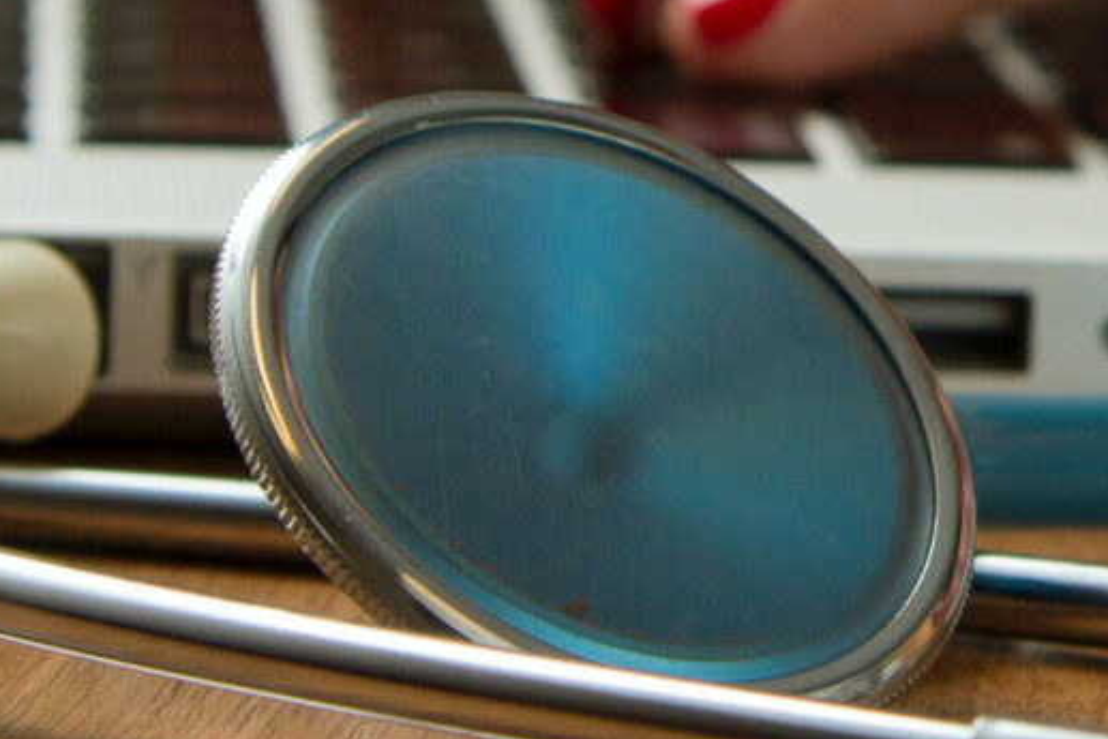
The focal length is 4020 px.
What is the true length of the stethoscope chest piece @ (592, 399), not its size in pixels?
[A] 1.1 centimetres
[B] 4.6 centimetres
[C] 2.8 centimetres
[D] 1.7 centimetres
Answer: B
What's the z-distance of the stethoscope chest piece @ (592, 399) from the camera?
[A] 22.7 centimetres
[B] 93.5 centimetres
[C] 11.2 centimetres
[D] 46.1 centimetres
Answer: A
